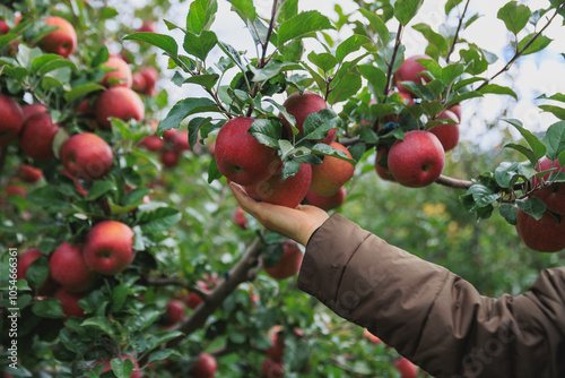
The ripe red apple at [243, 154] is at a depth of 0.723 m.
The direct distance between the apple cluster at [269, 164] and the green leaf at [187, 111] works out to 0.117 m.
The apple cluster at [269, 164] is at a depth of 0.749 m.
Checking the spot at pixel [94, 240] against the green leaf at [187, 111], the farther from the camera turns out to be the spot at pixel [94, 240].
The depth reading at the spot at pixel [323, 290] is 0.757 m.
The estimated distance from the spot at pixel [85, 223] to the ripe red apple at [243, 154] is 0.409 m.
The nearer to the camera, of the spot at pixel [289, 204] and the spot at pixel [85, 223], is the spot at pixel [289, 204].
